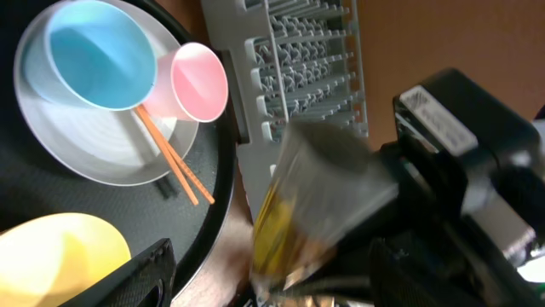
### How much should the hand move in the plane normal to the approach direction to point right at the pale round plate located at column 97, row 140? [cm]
17.4 to the left; 3.6 down

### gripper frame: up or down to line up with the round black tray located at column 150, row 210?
down

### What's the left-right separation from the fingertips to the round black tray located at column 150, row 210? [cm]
14.5 to the left

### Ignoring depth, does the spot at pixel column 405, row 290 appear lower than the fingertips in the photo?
yes

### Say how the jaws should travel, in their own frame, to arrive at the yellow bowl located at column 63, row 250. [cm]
18.9 to the left; 11.5 down; 11.3 forward

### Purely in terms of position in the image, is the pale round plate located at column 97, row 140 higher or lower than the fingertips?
higher

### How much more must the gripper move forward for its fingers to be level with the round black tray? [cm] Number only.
19.3

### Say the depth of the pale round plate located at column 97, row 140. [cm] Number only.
27.3

